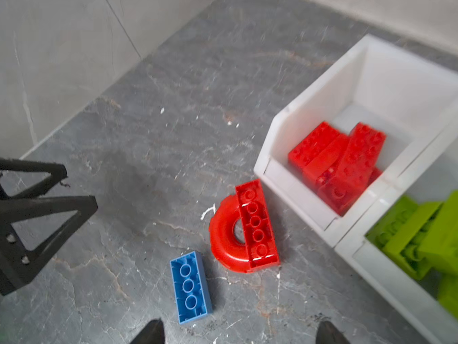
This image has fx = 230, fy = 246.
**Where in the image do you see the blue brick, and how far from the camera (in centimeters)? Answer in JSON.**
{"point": [190, 288], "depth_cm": 25.2}

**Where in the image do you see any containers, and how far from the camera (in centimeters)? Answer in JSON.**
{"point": [299, 205], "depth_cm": 23.8}

